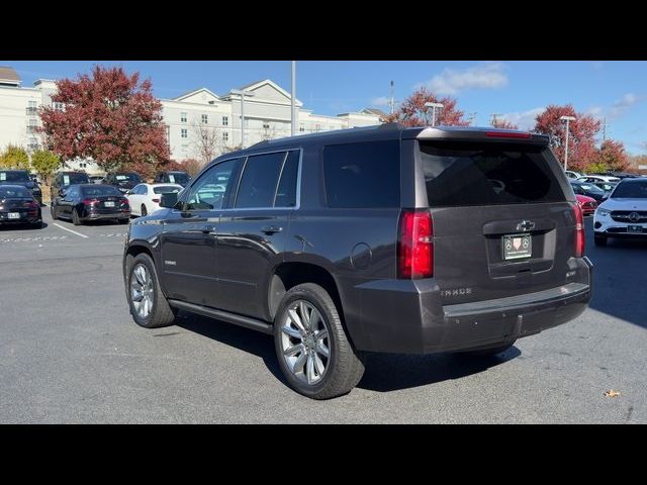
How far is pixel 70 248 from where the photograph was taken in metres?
15.3

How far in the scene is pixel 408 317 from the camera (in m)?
4.07

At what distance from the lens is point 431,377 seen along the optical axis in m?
5.30

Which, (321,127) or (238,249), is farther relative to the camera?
(321,127)

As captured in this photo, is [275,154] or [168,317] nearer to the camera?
[275,154]

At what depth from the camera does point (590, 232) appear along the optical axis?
1897 cm

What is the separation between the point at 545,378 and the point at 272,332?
233 centimetres

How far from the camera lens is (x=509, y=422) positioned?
14.0 ft

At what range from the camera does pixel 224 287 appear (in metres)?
5.77

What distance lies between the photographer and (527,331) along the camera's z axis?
14.8 feet

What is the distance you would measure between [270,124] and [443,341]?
73045mm

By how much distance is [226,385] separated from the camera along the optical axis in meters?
5.10

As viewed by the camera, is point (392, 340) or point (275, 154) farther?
point (275, 154)

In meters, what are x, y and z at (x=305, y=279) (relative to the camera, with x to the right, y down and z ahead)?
(-0.15, 0.30, 5.10)

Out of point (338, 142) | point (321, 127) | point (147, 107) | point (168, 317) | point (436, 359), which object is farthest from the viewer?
point (321, 127)

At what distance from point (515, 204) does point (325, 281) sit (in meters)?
1.55

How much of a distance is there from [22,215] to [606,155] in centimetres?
5939

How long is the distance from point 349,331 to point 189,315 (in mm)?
3882

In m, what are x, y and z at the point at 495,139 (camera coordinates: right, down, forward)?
(1.27, -0.76, 4.56)

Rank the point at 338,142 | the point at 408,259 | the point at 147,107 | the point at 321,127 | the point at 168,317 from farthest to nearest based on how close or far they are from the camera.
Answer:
the point at 321,127 > the point at 147,107 > the point at 168,317 > the point at 338,142 > the point at 408,259

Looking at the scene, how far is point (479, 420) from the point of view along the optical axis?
4.28 m

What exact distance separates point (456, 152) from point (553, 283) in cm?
132

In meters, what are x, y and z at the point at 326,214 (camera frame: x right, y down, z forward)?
(0.02, -0.21, 4.73)
